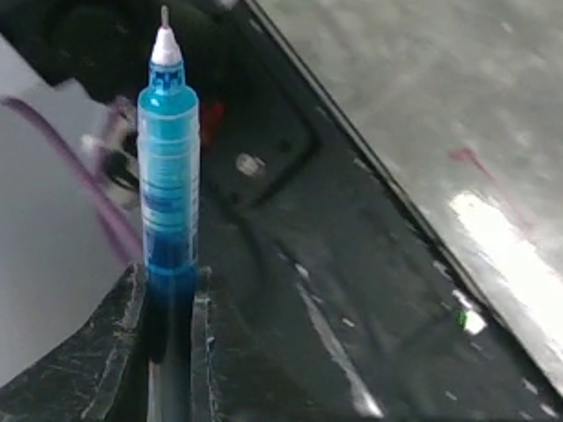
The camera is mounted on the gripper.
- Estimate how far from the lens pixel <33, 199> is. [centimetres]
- 51.8 cm
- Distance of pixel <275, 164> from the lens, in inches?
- 15.0 in
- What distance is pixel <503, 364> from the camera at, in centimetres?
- 30.5 cm
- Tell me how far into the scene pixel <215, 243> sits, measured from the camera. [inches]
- 15.7 in
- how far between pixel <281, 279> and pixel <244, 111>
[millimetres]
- 97 mm
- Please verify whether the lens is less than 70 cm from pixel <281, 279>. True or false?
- true
